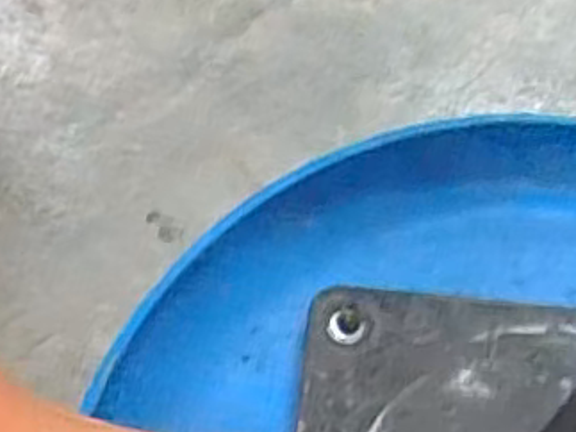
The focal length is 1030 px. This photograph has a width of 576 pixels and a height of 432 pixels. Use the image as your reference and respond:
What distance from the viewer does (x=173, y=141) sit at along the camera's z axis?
0.39 metres

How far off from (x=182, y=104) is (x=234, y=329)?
0.318 ft

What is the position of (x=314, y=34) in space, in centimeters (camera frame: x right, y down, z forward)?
(1.1, -7.3, 41.0)

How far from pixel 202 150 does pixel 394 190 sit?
3.00 inches

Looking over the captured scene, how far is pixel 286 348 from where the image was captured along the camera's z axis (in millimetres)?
348

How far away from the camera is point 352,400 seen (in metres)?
0.32

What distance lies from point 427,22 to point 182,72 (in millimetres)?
100

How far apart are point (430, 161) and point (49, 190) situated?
0.458ft

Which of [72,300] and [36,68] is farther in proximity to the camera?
[36,68]

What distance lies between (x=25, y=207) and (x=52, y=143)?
0.03 meters

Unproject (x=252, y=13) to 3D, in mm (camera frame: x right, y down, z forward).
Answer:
(-15, -82, 415)

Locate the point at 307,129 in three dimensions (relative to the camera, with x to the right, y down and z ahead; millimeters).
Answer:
(7, -33, 391)

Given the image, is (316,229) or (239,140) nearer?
(316,229)

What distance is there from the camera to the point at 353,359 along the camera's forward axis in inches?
12.82

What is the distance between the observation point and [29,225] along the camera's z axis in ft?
1.23

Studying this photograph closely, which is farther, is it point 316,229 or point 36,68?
point 36,68

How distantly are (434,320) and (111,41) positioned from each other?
0.573 feet

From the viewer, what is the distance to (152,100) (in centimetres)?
39.4

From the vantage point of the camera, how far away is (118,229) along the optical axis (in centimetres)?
37.4

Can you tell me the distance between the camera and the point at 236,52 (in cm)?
40.6

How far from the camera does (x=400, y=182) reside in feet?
1.17
